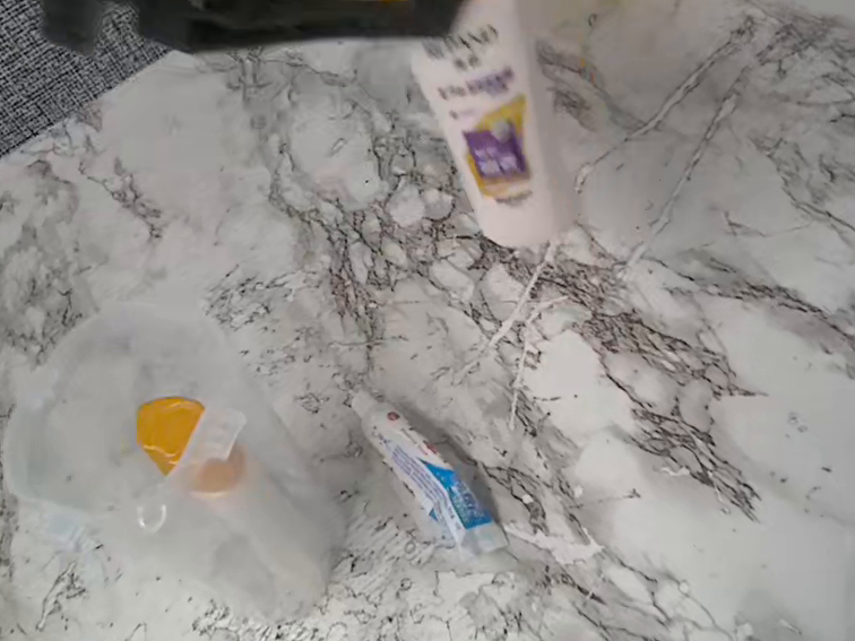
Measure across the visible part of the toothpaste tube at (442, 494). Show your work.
Physical size ≈ 10.4 cm
Edge pixels: (357, 392), (490, 552)
Apparent size = √((490 − 357)² + (552 − 392)²) = 208 px
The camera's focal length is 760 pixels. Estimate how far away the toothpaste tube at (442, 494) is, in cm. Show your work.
Depth = focal length × physical size ÷ apparent size = 760 × 10.4 ÷ 208 = 38.0 cm
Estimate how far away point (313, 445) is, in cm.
40.1
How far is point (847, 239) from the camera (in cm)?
40.0
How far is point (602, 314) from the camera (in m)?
0.41
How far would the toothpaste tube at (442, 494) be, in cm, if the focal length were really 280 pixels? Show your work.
Depth = focal length × physical size ÷ apparent size = 280 × 10.4 ÷ 208 = 14.0 cm
